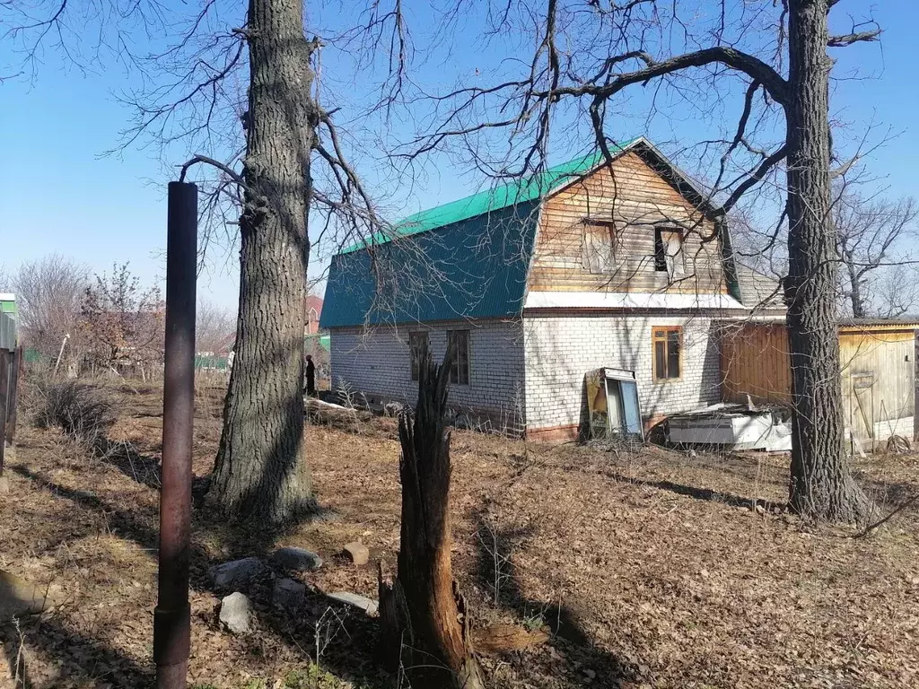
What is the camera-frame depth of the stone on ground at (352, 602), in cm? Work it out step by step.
Edges: (326, 593), (377, 614)
True size across the view ≈ 37.5 cm
Size in pixels = √((377 - 326)² + (614 - 593)²) = 55 px
Focal length ≈ 630 px
Depth = focal length · true size / size in pixels = 630 · 37.5 / 55 = 429.5 cm
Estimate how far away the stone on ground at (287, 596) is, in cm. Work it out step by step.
Edges: (272, 593), (305, 593)
True size across the view ≈ 22.1 cm
Size in pixels = 305 - 272 = 33 px
Depth = focal length · true size / size in pixels = 630 · 22.1 / 33 = 421.9 cm
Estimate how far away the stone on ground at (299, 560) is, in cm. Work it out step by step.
Edges: (271, 555), (321, 562)
True size across the view ≈ 39.3 cm
Size in pixels = √((321 - 271)² + (562 - 555)²) = 50 px
Depth = focal length · true size / size in pixels = 630 · 39.3 / 50 = 495.2 cm
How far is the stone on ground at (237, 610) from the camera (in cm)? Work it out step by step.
Edges: (235, 591), (235, 634)
True size across the view ≈ 26.2 cm
Size in pixels = 634 - 591 = 43 px
Depth = focal length · true size / size in pixels = 630 · 26.2 / 43 = 383.9 cm
